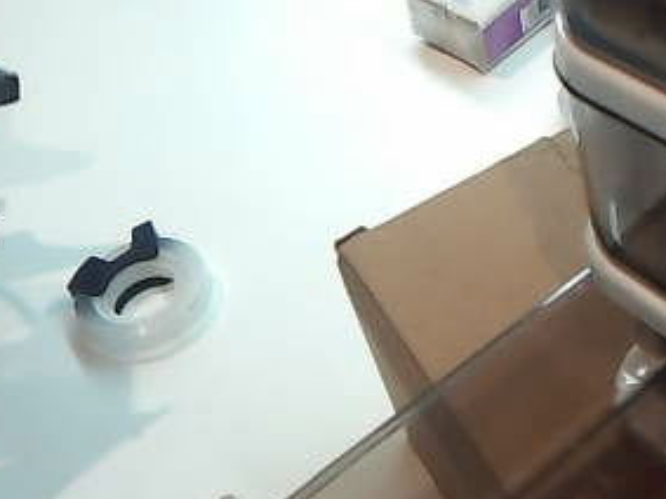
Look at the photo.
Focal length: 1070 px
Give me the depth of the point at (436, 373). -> 26.0 centimetres
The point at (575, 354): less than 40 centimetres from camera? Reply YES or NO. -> YES
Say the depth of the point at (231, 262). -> 43.8 centimetres
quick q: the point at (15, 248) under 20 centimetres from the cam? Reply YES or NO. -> NO
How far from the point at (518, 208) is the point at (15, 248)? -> 26.5 centimetres
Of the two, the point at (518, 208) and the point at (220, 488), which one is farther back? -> the point at (220, 488)
